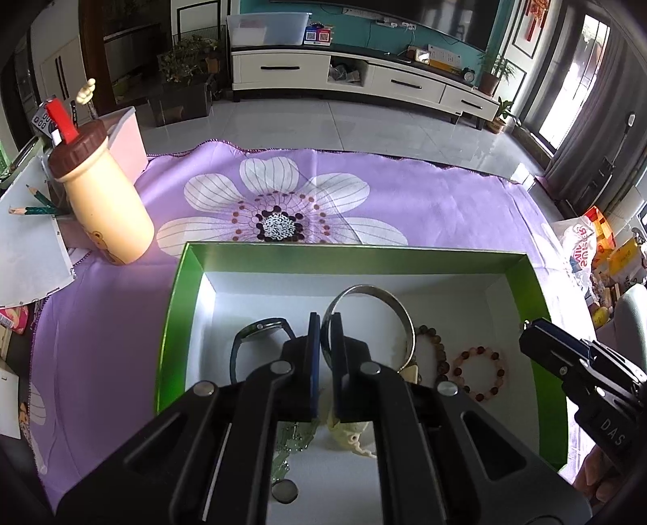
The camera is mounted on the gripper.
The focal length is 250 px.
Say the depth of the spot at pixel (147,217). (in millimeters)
Approx. 214 millimeters.
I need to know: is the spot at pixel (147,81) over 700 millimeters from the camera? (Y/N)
Y.
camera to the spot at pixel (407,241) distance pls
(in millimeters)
Approx. 258 millimeters.
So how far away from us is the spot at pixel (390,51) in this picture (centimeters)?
Approx. 134.3 centimeters.
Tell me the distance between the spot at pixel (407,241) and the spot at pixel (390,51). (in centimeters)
Approx. 191.4 centimeters.
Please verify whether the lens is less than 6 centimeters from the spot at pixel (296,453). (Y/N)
N.
